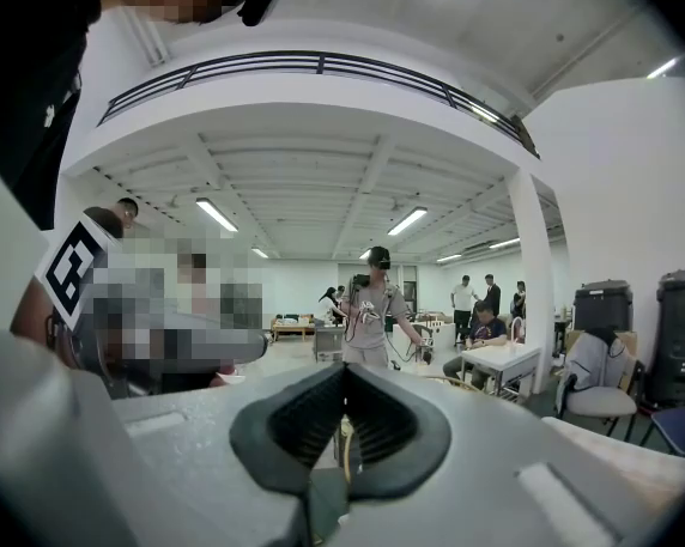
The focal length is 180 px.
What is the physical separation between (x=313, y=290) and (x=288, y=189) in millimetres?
3200

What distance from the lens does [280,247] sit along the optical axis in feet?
16.195

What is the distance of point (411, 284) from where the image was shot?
16.689ft

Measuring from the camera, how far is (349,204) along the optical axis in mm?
2800

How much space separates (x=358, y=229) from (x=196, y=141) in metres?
3.178

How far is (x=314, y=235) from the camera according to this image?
4.200 metres

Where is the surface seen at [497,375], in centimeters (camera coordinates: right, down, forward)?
(119.7, 79.1, 102.0)

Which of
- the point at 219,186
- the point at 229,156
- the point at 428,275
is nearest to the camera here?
the point at 229,156

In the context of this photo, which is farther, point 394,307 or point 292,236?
point 292,236

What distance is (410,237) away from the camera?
4.361 metres

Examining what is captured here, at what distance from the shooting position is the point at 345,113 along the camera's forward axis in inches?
40.90

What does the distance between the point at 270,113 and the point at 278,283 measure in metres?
4.306

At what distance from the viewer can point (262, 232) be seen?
3.785 m

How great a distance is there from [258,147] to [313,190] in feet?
3.099

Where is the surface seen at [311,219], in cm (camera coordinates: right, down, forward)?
(-58.7, -103.6, 335.9)

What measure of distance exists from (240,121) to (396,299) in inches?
74.80

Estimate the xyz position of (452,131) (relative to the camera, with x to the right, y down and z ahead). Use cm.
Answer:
(90.0, -118.1, 111.6)

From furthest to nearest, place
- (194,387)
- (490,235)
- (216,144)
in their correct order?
(490,235), (216,144), (194,387)

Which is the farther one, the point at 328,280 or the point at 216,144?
the point at 328,280

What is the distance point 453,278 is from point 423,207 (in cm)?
358.8

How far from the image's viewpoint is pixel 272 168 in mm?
1854

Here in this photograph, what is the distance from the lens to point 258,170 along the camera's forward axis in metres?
1.862

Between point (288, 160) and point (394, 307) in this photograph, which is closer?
point (394, 307)
